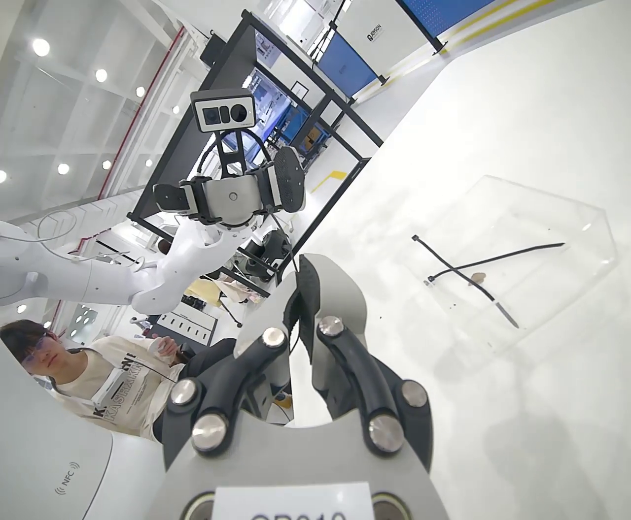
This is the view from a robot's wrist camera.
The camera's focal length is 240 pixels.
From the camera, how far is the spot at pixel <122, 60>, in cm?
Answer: 244.9 cm
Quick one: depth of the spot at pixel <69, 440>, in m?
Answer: 0.284 m
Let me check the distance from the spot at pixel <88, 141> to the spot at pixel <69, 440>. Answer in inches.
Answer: 152.7 in
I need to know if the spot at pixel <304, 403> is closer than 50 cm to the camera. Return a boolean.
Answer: True
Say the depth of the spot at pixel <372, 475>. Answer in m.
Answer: 0.056 m
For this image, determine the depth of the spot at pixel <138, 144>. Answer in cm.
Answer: 326.3 cm
